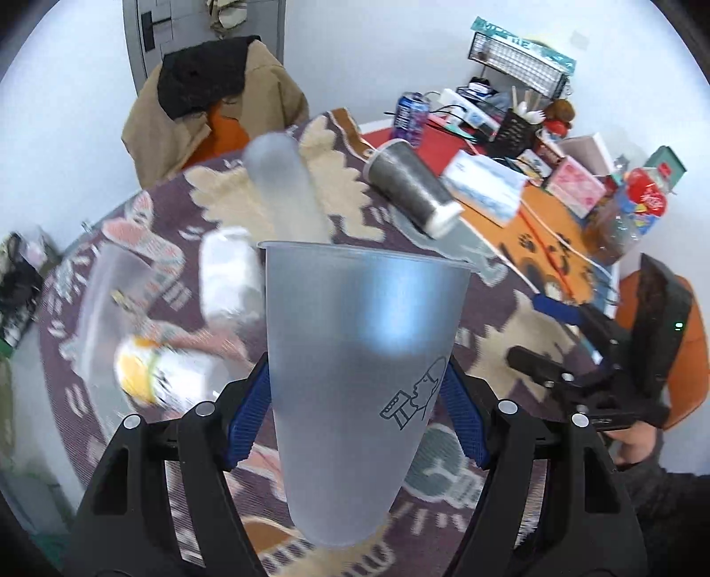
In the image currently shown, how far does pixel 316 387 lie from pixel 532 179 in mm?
707

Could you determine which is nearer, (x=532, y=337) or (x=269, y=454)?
(x=269, y=454)

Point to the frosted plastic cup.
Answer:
(364, 355)

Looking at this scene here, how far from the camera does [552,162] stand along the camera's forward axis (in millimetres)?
535

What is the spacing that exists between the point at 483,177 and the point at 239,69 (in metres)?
0.710

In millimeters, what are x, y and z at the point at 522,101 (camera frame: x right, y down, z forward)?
(418, -457, 473)

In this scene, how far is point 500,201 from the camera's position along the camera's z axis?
389mm

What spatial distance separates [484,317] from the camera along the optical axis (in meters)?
0.325

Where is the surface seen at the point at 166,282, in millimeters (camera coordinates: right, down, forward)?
(-242, -2, 290)

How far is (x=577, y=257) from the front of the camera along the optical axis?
0.435 m

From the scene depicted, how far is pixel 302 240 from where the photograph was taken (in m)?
0.288

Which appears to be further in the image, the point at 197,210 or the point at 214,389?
the point at 197,210

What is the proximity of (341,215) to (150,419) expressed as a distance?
360 mm

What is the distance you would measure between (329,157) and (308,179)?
0.126 m

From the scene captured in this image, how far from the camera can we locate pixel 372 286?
0.082 m

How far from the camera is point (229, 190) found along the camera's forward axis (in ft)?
1.212

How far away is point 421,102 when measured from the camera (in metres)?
0.408

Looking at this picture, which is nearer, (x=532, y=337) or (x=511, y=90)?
(x=532, y=337)
